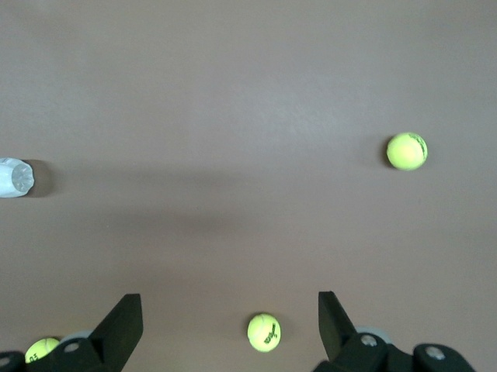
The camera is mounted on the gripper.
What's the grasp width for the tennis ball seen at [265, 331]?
6.4 centimetres.

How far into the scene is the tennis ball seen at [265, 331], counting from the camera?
59.5 centimetres.

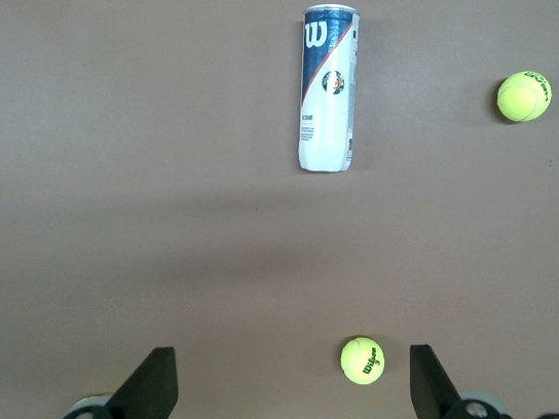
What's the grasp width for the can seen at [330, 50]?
6.9 centimetres.

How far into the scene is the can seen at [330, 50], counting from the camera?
49.6 centimetres.

